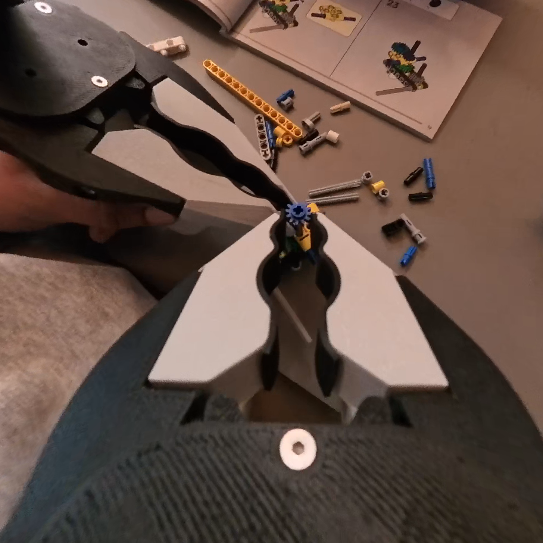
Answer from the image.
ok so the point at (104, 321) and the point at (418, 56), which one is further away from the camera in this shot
the point at (418, 56)
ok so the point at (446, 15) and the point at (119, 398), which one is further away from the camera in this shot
the point at (446, 15)
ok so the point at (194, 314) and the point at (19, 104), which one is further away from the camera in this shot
the point at (19, 104)
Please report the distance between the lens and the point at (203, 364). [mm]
72 millimetres
